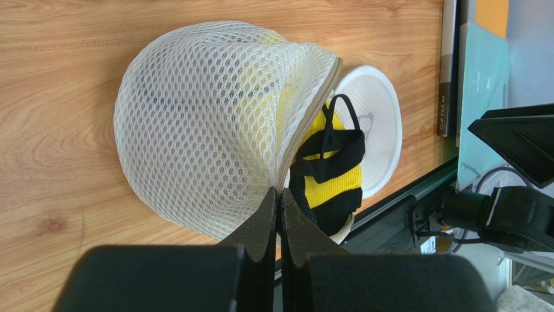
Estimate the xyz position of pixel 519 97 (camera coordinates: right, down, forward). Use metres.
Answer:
(0.517, -0.133, 0.603)

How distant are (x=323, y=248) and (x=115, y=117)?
16.3cm

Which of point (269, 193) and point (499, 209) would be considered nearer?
point (269, 193)

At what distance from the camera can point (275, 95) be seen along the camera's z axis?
13.8 centimetres

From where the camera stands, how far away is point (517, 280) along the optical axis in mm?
768

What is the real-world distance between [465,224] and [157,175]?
18.02 inches

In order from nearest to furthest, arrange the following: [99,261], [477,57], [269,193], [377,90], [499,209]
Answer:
[99,261]
[269,193]
[377,90]
[499,209]
[477,57]

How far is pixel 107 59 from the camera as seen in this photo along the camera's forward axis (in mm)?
197

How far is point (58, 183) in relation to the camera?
0.621ft

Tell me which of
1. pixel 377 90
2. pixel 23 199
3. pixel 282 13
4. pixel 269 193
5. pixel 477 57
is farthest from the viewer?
pixel 477 57

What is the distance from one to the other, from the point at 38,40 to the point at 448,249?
62.0cm

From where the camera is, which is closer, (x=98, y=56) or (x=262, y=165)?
(x=262, y=165)

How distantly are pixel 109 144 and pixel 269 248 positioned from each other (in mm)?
180

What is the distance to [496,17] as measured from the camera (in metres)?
0.514

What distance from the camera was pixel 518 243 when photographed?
0.366 meters

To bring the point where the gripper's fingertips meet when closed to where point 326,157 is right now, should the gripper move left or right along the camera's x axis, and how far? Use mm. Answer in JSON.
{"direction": "right", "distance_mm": 35}

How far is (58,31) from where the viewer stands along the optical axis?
18.1 cm

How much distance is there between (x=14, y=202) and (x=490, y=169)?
2.349 ft

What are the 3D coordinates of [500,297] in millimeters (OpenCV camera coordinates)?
(554, 351, 703)

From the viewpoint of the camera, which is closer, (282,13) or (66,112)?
(66,112)

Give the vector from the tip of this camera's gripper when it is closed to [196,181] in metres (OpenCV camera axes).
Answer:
(-0.047, -0.006, 0.010)

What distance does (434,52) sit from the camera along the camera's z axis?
427 mm

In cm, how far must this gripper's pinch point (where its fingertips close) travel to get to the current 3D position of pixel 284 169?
2.4

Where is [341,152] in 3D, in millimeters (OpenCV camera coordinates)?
(47, -5, 218)

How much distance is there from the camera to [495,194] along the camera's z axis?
15.93 inches

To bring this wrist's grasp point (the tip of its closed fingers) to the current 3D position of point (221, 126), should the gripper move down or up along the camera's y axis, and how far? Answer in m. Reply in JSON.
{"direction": "up", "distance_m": 0.036}

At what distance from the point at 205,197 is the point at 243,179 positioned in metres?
0.029
